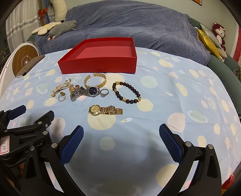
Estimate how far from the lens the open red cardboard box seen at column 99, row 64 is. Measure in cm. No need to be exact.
24 centimeters.
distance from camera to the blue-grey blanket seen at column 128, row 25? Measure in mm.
875 millimeters.
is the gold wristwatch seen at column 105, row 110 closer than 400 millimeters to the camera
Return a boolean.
True
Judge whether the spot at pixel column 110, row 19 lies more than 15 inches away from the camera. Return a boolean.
True
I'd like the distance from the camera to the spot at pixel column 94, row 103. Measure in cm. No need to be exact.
19 centimeters.
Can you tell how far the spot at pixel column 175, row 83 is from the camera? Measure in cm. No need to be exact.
24 centimeters.
